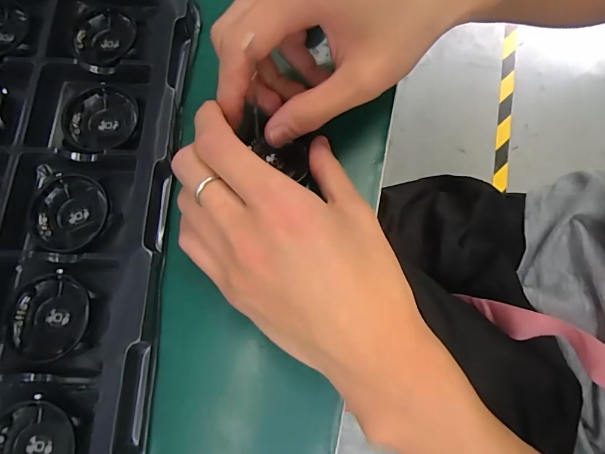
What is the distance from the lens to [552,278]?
0.372m

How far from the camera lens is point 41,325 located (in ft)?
0.658

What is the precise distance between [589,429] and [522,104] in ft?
3.529

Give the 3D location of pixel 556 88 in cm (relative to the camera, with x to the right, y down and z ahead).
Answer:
(75.8, -41.2, 112.2)

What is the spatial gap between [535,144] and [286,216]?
1247 mm

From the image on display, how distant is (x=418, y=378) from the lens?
0.549 ft

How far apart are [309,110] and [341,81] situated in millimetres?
22

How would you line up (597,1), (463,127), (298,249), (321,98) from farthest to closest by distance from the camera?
(463,127), (597,1), (321,98), (298,249)

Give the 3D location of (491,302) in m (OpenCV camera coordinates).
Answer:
(0.184, 0.073, 0.366)

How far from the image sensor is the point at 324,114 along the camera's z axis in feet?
0.662

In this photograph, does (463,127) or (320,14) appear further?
(463,127)

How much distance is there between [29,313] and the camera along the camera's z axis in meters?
0.202

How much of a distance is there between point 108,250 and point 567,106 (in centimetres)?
133.2

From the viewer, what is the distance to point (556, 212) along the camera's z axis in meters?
0.385

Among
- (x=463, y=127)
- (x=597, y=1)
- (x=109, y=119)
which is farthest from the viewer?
(x=463, y=127)

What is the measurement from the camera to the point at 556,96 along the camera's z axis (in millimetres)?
1128

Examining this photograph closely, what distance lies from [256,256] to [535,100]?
1280mm

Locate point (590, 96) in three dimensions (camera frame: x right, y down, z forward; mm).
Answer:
(843, -382, 1102)

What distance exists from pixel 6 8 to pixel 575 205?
489mm

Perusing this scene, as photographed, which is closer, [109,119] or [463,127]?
[109,119]

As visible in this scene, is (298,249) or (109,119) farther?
(109,119)

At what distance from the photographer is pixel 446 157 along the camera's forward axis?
1121 millimetres

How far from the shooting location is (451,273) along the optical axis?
0.374 m
